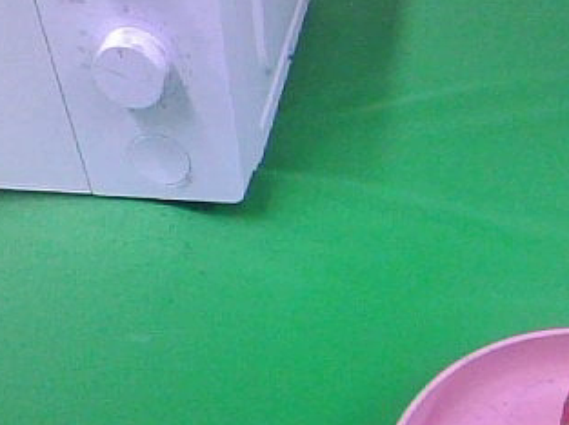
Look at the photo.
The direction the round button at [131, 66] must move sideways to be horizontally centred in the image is right.
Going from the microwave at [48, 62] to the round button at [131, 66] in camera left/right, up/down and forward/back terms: 4.9 cm to the right, 0.9 cm down and 2.4 cm back.
